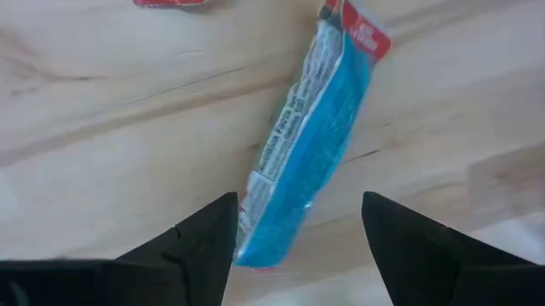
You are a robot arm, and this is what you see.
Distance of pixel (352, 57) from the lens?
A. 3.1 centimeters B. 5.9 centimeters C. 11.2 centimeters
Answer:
C. 11.2 centimeters
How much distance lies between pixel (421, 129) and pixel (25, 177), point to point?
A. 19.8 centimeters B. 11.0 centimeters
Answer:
A. 19.8 centimeters
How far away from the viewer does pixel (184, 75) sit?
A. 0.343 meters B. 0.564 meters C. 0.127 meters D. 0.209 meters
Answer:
C. 0.127 meters
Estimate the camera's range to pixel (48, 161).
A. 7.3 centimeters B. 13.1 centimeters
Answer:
B. 13.1 centimeters
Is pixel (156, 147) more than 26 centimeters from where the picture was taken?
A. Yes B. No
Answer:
B. No
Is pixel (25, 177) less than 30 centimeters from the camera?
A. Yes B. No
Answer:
A. Yes
